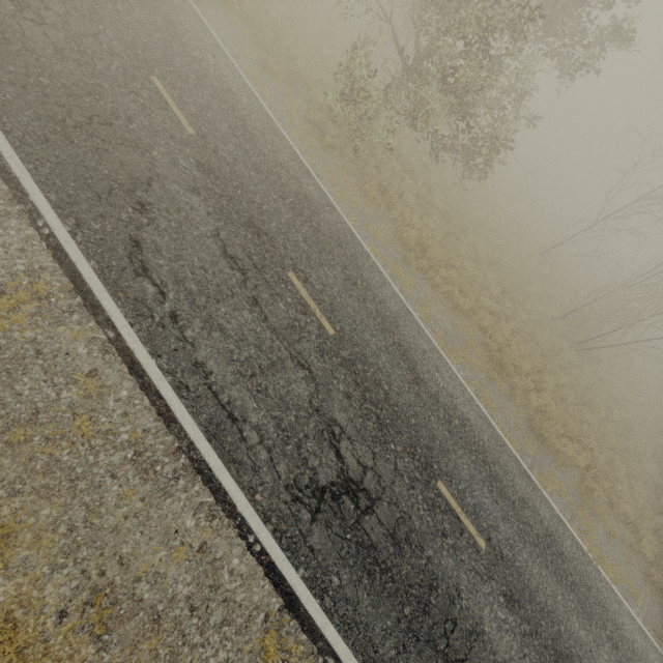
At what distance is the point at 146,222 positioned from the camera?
620cm

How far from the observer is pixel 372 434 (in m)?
7.00

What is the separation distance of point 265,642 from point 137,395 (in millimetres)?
3906

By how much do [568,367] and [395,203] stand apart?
462 inches

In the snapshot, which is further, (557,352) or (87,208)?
(557,352)

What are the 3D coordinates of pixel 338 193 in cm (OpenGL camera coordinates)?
(22, 455, -1090)

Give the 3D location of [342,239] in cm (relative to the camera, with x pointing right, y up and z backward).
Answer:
(32, 269, -973)

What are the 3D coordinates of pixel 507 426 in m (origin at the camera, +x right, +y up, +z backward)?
(5.74, -3.10, -10.83)

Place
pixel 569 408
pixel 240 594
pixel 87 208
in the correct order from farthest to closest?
pixel 569 408
pixel 87 208
pixel 240 594

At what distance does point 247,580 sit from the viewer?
4.77 m

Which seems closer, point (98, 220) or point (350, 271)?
point (98, 220)

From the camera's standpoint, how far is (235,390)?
18.9 feet

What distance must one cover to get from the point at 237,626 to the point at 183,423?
2.84m

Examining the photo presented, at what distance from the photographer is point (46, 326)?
15.6ft

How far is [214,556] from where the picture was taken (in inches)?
184

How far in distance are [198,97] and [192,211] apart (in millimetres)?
4113

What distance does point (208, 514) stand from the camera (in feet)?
16.0

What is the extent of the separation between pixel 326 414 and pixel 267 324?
2.16 m

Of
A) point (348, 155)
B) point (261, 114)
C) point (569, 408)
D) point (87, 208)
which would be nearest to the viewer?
point (87, 208)

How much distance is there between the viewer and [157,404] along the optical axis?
5.06 metres

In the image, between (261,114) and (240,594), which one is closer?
(240,594)

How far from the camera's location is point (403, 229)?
12.3 metres

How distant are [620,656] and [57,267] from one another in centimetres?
1528
